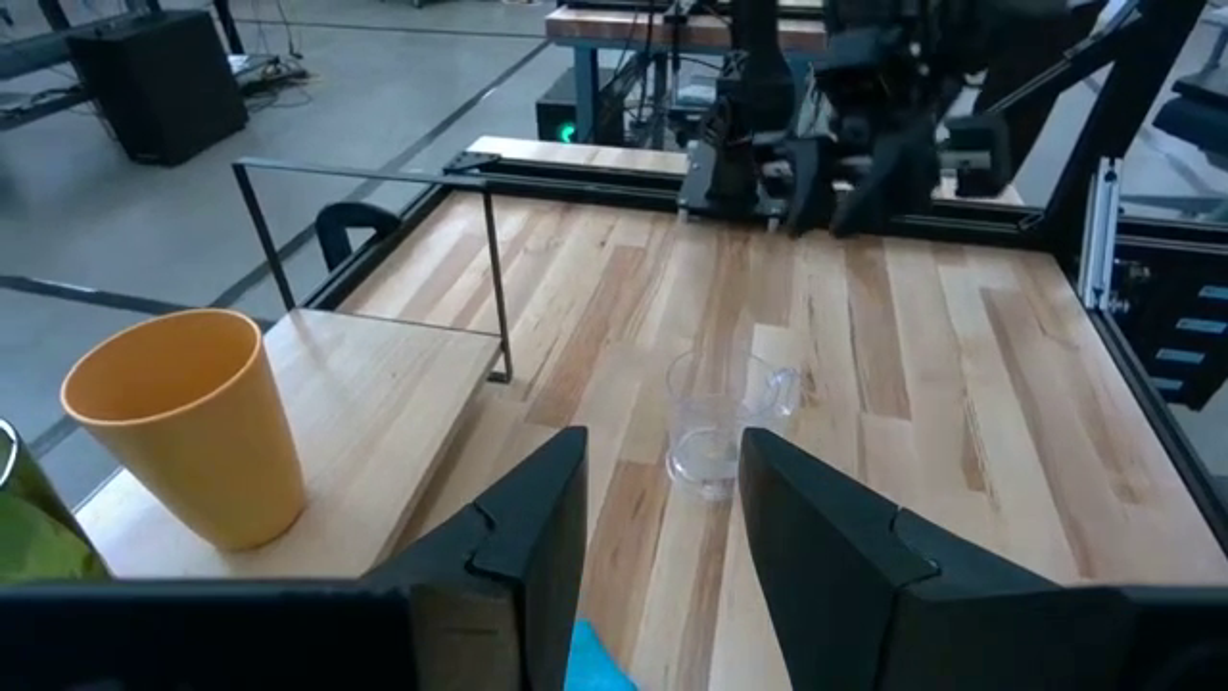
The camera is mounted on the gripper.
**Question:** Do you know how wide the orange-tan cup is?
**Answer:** 8 cm

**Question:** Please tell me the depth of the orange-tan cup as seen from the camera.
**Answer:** 33 cm

